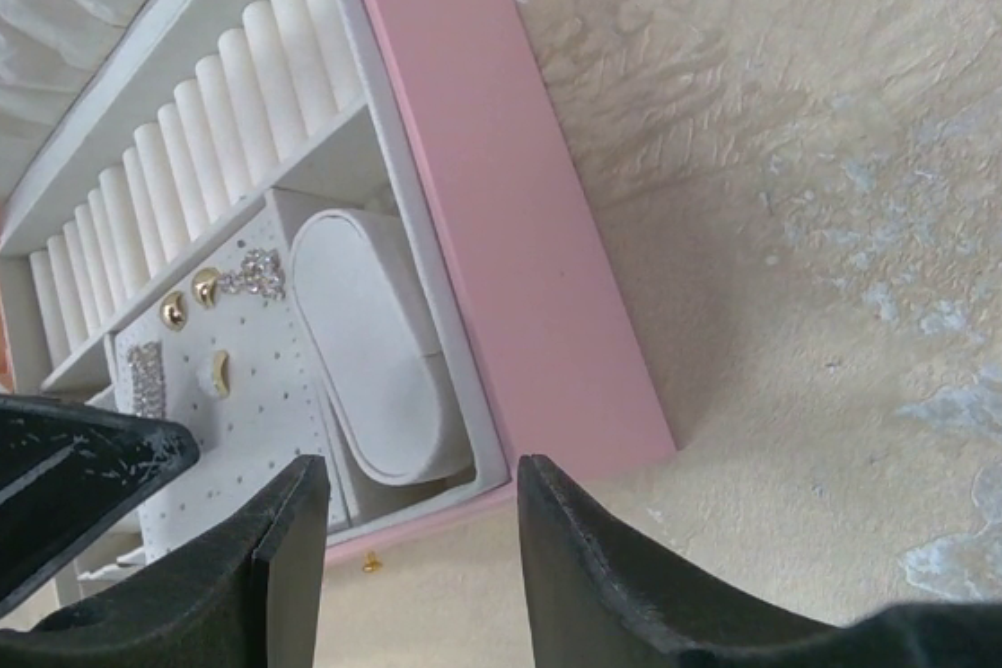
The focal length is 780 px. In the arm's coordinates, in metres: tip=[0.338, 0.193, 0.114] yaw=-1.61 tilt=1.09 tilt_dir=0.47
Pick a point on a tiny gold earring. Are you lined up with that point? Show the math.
Tiny gold earring: pixel (175, 309)
Spot straight below the gripper: (583, 449)
Gap right in the image: about -0.130 m
Gap up in the image: about 0.039 m
Image right, in the arm's axes = (cos(yaw), sin(yaw)) = (cos(-1.61), sin(-1.61)) = (-0.039, -0.999)
Image up, in the arm's axes = (-sin(yaw), cos(yaw)) = (0.999, -0.039)
Move = gap right * image right + gap up * image up = -0.130 * (-0.039, -0.999) + 0.039 * (0.999, -0.039) = (0.044, 0.128) m
Target = tip + move = (0.338, 0.193) + (0.044, 0.128) = (0.382, 0.321) m
Length of the move = sqrt(0.044^2 + 0.128^2) = 0.135 m
Lined up (within 0.02 m)? 0.135 >= 0.02, so no
